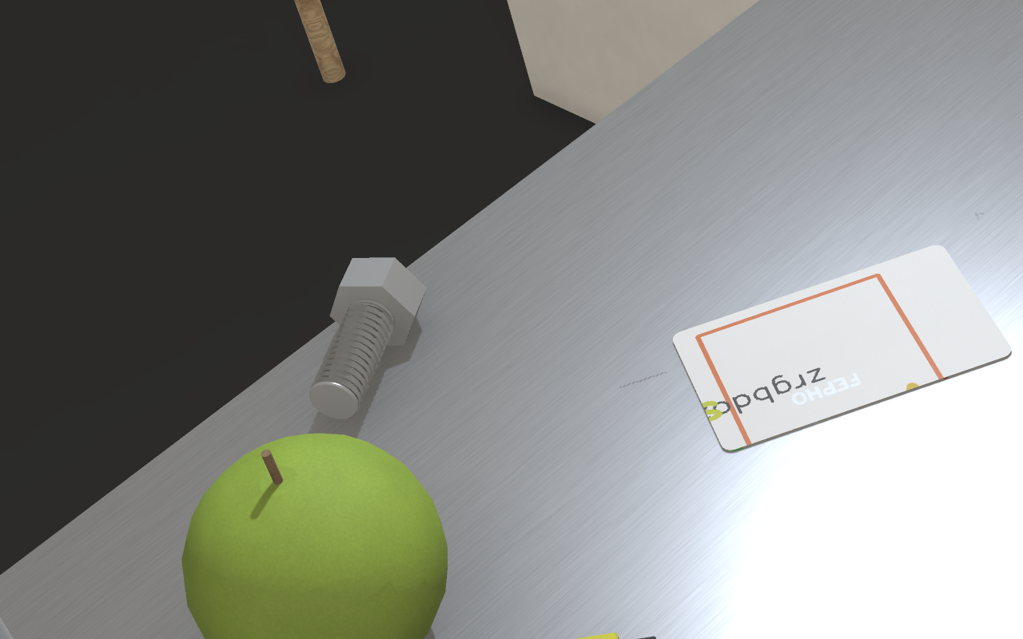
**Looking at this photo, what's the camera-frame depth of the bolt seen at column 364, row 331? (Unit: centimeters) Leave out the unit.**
62.0

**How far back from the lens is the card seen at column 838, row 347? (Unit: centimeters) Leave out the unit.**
59.2

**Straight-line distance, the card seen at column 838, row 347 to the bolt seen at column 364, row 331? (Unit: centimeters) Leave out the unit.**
14.2

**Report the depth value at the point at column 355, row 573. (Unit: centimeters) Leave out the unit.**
50.2

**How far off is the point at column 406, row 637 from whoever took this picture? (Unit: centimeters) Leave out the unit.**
51.7

